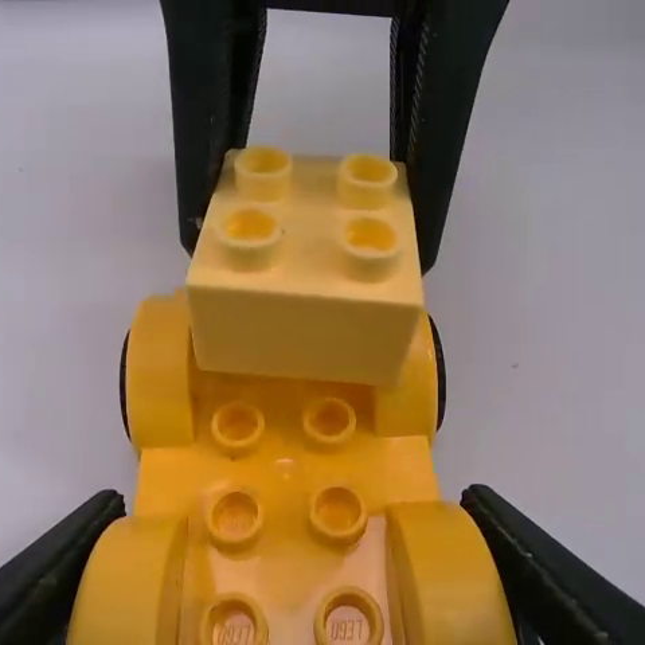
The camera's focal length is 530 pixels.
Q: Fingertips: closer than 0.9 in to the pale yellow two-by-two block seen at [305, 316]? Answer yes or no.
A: No.
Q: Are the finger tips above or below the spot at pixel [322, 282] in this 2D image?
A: Below.
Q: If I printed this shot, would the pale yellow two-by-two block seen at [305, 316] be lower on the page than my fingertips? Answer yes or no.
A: No.
